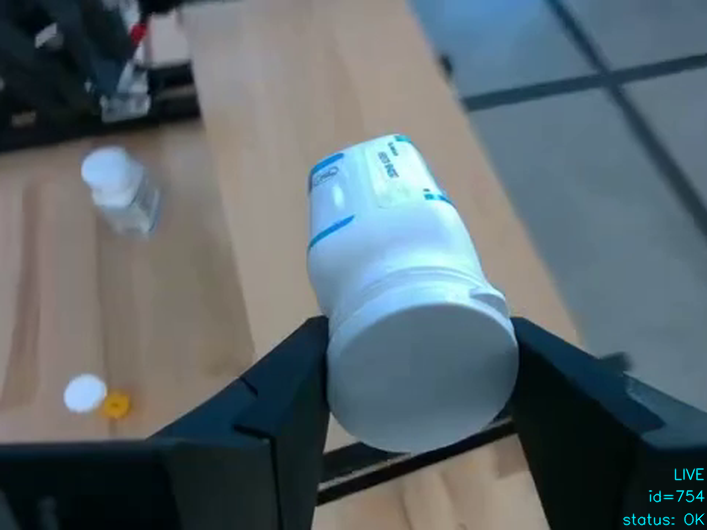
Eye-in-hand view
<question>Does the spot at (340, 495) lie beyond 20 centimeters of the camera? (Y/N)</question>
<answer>Y</answer>
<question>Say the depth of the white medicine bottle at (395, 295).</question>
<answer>8.7 centimeters</answer>
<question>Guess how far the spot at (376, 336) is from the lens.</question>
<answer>8.6 centimeters</answer>
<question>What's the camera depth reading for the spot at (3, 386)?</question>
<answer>42.6 centimeters</answer>
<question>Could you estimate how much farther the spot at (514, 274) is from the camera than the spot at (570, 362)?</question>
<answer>23.4 centimeters</answer>
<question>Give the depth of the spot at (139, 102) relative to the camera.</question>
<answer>53.6 centimeters</answer>
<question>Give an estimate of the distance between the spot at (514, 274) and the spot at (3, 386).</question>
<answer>43.2 centimeters</answer>
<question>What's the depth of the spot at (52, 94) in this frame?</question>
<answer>30.7 centimeters</answer>
